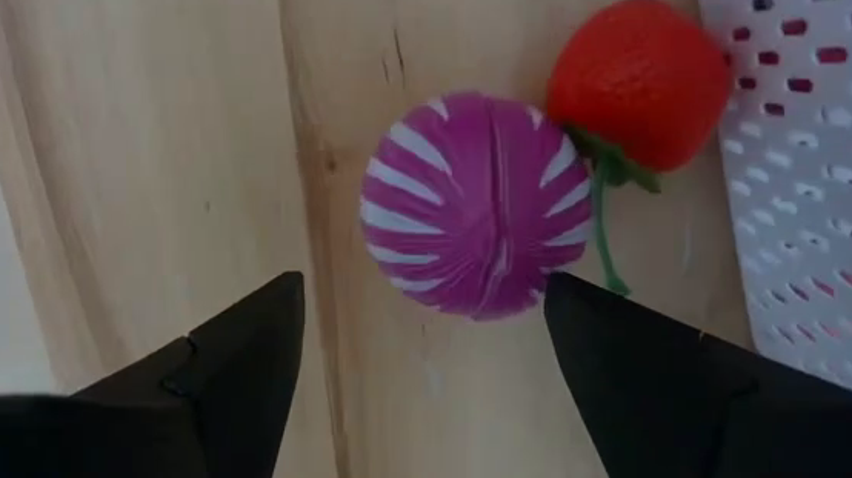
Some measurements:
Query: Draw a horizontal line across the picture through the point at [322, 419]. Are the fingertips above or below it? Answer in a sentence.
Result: The fingertips appear above the point at [322, 419] in the picture.
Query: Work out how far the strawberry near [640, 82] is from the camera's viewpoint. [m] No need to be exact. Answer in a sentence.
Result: That's 0.11 meters.
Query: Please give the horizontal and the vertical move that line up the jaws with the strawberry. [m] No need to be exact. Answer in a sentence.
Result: Shift it 0.05 meters right and 0.05 meters up.
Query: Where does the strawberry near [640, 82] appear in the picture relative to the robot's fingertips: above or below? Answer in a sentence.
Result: In the picture, the strawberry near [640, 82] is above the robot's fingertips.
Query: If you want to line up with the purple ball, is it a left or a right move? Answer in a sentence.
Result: I'm going with right.
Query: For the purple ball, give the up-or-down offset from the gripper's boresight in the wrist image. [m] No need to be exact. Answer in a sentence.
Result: Shift 0.02 meters up to line up.
